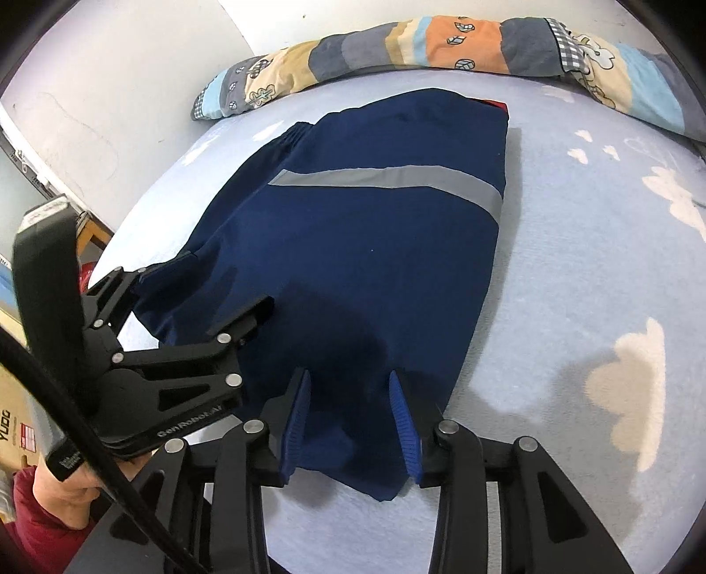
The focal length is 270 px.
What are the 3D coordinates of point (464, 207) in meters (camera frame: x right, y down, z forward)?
(0.073, -0.060, 0.154)

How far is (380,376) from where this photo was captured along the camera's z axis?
0.14m

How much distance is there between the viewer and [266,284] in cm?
19.0

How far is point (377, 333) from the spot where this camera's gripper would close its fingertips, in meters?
0.03

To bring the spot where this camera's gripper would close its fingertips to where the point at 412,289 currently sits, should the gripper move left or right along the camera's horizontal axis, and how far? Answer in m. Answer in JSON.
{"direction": "right", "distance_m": 0.034}

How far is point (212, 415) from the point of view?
10.8 centimetres

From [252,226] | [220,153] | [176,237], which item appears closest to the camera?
[252,226]

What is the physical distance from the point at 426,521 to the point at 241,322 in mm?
160

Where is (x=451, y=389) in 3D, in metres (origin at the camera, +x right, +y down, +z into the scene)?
(0.055, 0.047, 0.136)

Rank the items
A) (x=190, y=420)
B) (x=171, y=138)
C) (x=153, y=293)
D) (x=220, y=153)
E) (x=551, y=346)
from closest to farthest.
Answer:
(x=190, y=420) → (x=551, y=346) → (x=153, y=293) → (x=220, y=153) → (x=171, y=138)

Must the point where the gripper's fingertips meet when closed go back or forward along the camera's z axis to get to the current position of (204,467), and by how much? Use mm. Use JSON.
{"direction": "back", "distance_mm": 68}

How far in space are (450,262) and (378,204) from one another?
66 mm

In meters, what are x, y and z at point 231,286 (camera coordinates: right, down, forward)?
(-0.094, -0.013, 0.205)

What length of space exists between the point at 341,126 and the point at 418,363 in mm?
249

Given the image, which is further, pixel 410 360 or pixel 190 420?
pixel 410 360

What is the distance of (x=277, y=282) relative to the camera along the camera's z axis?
18.5 cm

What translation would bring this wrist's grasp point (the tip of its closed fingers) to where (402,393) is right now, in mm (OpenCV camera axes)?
(19, -2, -30)

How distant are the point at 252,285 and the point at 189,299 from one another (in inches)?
2.70

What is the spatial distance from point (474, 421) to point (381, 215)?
14.0 cm

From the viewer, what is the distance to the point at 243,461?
0.06 m

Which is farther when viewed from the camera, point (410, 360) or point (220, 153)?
point (220, 153)

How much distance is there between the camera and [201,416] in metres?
0.10

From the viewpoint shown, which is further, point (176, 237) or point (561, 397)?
point (176, 237)

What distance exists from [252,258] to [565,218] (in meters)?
0.26

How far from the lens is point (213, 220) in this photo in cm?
25.4

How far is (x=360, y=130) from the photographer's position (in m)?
0.23

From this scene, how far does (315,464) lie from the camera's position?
129 millimetres
